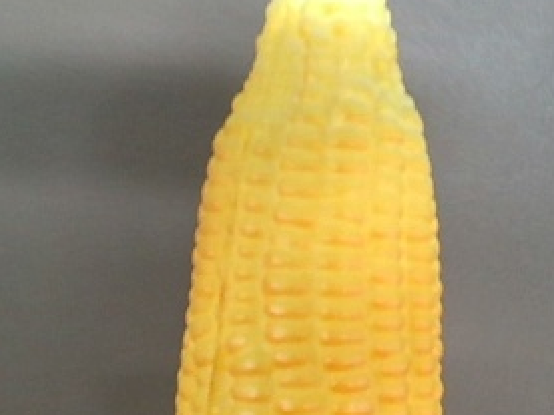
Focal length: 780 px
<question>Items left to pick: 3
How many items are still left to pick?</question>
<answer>There are 3 items left to pick.</answer>
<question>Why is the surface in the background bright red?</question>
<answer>The background isn't red; it's grey.</answer>
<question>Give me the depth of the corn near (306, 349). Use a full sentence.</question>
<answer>Measured from the camera, the corn near (306, 349) is 0.122 m away.</answer>
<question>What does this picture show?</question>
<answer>It shows a bumpy yellow ear of corn, possibly a toy, against a plain grey background.</answer>
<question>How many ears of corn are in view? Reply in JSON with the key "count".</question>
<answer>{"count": 1}</answer>
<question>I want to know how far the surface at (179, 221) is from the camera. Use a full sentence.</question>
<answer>The range from the camera to the surface at (179, 221) is 0.228 m.</answer>
